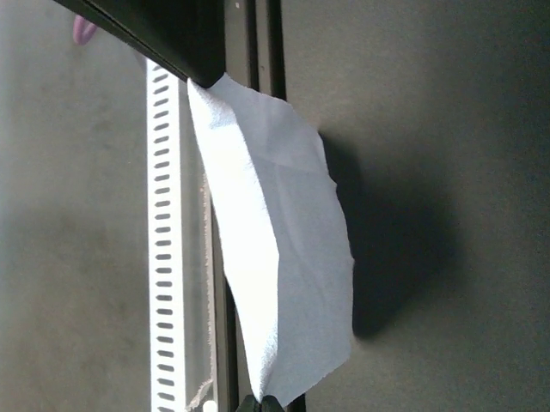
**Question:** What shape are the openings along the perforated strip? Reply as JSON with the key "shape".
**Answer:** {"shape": "elongated slot"}

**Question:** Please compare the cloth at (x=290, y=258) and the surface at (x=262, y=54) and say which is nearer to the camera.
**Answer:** Going with the cloth at (x=290, y=258).

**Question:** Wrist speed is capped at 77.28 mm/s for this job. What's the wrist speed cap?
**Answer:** 77.28 mm/s

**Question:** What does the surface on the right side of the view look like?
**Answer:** It's a plain, dark, matte surface with a shadow cast on it.

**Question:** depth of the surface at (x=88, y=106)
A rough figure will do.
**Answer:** About 371 millimetres from the camera.

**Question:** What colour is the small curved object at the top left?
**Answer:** It's purple.

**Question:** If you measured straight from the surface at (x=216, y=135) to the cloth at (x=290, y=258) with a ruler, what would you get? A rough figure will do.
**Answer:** It comes to 50 millimetres.

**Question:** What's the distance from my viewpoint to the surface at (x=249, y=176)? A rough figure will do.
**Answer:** The surface at (x=249, y=176) sits about 124 millimetres away.

